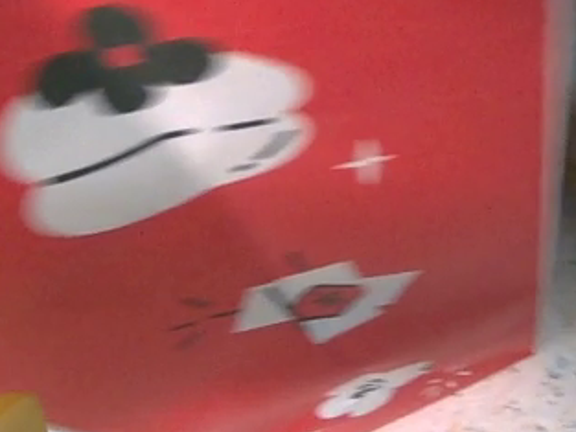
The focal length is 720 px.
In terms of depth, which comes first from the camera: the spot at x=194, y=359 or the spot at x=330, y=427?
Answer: spot at x=194, y=359
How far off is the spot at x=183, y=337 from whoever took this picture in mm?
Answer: 144
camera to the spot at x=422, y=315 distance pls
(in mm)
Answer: 181
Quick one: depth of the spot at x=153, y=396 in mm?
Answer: 164
